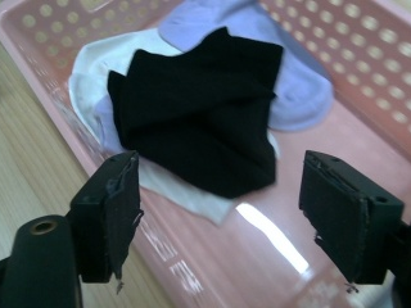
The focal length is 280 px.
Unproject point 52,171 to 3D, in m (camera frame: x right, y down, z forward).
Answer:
(-0.133, 0.015, 0.236)

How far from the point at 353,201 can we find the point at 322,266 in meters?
0.153

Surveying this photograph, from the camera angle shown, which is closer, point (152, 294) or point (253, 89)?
point (152, 294)

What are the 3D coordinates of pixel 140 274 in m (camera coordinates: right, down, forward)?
(-0.049, 0.090, 0.206)

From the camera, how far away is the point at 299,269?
0.661ft

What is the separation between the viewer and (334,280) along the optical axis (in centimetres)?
19.8

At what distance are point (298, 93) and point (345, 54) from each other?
0.148ft

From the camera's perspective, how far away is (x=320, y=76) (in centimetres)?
24.4

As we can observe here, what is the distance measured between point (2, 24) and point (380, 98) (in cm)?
28.3

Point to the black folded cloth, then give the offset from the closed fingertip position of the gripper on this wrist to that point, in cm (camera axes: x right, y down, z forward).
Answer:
(201,108), offset (-0.9, -4.2, 10.4)

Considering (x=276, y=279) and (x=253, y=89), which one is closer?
(x=276, y=279)

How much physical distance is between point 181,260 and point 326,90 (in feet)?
0.593

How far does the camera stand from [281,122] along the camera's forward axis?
23.8 centimetres

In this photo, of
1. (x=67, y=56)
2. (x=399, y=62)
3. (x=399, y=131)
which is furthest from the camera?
(x=67, y=56)

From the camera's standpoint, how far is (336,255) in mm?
81

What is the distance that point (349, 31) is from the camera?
0.677 ft

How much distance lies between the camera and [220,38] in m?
0.249

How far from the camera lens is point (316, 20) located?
0.223 meters
